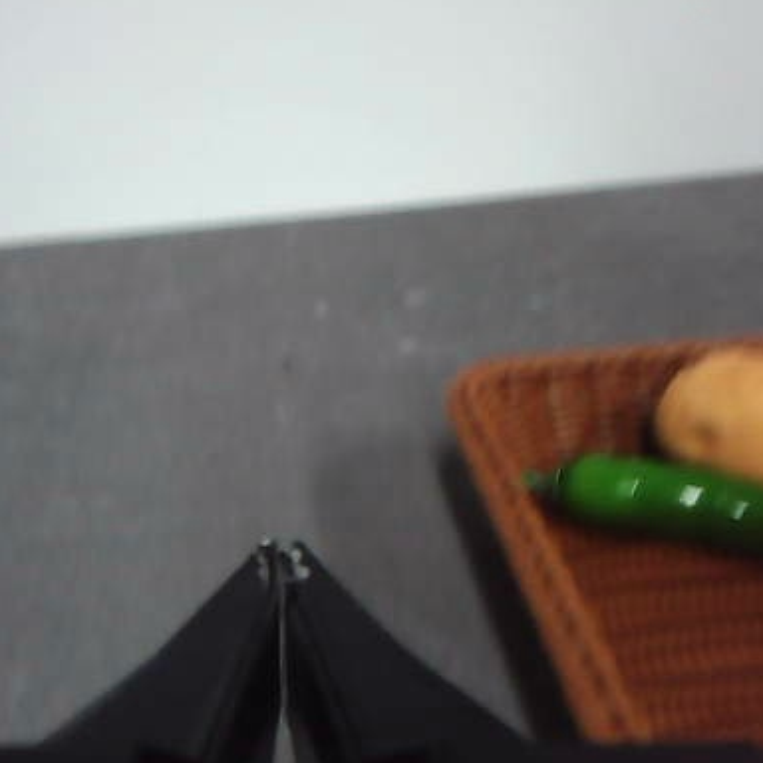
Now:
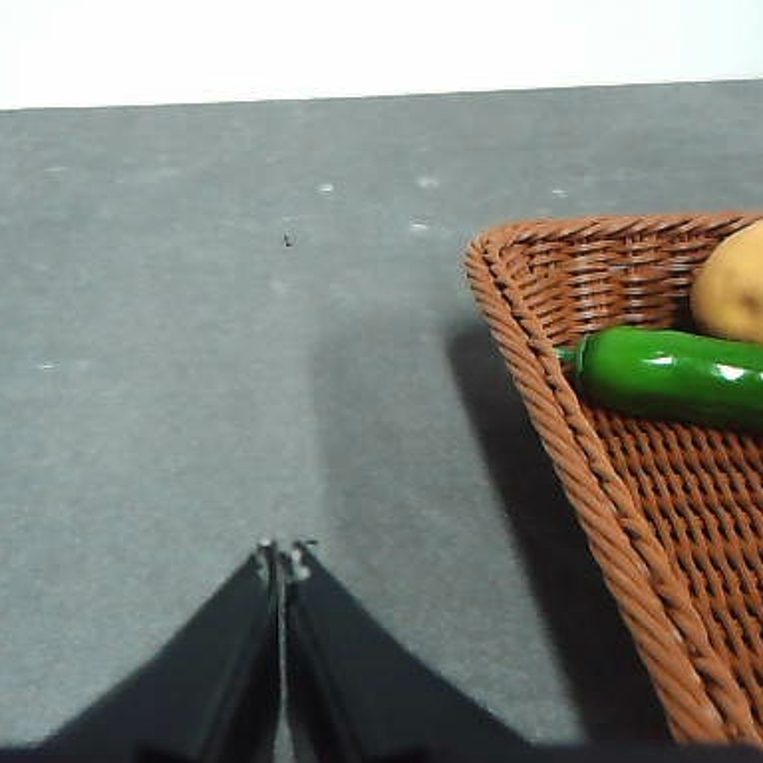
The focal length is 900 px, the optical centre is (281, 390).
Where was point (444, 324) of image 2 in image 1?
[435, 444]
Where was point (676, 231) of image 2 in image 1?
[636, 364]
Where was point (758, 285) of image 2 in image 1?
[709, 418]
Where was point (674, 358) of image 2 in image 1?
[636, 485]
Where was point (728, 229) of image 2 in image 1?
[682, 361]
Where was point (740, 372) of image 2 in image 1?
[695, 497]
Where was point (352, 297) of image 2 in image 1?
[349, 421]
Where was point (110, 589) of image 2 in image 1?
hidden
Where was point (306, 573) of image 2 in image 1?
on the gripper
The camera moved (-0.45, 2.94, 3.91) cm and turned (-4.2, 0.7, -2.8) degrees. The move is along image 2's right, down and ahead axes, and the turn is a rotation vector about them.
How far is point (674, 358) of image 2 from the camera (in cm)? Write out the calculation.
In image 1: (636, 485)
Lens distortion: small
Corrected for the turn = (636, 485) rotated by (4.2, -0.7, 2.8) degrees = (618, 435)
Disparity in y = 435 - 358 = 77 px
Pixels from centre = 435 - 390 = 45 px
Depth = (focal length · move down - pixels from centre · move ahead) / disparity = (900 · 2.94 - 45 · 3.91) / 77 = (2646 - 175.95) / 77 = 2470.05 / 77 = 32.1 cm
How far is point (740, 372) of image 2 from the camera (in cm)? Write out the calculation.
In image 1: (695, 497)
Lens distortion: small
Corrected for the turn = (695, 497) rotated by (4.2, -0.7, 2.8) degrees = (675, 450)
Disparity in y = 450 - 372 = 78 px
Pixels from centre = 450 - 390 = 60 px
Depth = (focal length · move down - pixels from centre · move ahead) / disparity = (900 · 2.94 - 60 · 3.91) / 78 = (2646 - 234.6) / 78 = 2411.4 / 78 = 30.9 cm
